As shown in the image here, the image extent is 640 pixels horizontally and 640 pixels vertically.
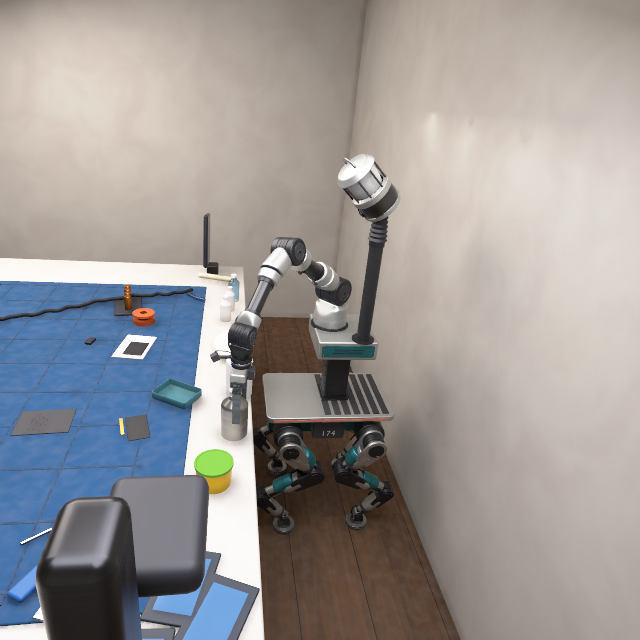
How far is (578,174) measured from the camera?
1301 millimetres

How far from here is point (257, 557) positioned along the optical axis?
128.6 centimetres

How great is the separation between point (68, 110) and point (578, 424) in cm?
359.4

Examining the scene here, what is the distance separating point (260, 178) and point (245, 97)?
22.25 inches

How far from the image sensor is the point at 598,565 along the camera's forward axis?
1.207 metres

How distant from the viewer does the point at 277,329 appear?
13.460ft

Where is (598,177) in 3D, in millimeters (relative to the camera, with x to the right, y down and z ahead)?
(683, -349, 1230)

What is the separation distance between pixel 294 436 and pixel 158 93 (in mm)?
2656

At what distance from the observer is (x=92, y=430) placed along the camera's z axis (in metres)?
1.655

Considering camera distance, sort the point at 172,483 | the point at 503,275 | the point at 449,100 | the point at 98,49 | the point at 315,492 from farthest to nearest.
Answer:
the point at 98,49 > the point at 315,492 > the point at 449,100 > the point at 503,275 > the point at 172,483

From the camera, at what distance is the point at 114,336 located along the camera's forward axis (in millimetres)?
2237

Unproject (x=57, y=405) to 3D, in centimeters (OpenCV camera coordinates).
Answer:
(-91.9, 29.9, 175.7)

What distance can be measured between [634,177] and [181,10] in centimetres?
315.5

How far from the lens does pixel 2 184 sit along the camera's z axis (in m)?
3.534

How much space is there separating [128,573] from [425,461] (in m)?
1.922

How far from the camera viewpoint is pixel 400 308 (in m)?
2.627

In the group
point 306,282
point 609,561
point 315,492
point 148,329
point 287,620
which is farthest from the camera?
point 306,282

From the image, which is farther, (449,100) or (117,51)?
(117,51)

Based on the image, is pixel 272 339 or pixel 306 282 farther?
pixel 306 282

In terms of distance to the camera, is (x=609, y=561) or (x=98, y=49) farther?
(x=98, y=49)

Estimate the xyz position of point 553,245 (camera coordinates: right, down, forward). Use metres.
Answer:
(0.650, -0.207, 1.396)

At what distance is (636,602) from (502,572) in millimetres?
573

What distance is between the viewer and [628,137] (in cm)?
113.9
